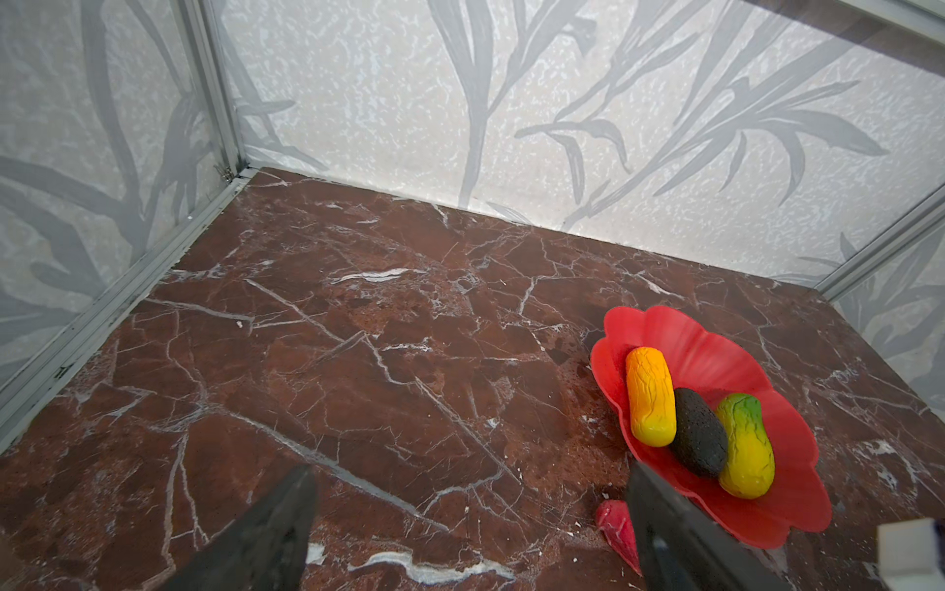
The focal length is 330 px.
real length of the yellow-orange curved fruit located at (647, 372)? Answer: About 10.9 cm.
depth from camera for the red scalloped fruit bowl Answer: Roughly 43.5 cm from the viewpoint.
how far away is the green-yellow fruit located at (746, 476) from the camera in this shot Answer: Estimated at 32.1 cm.
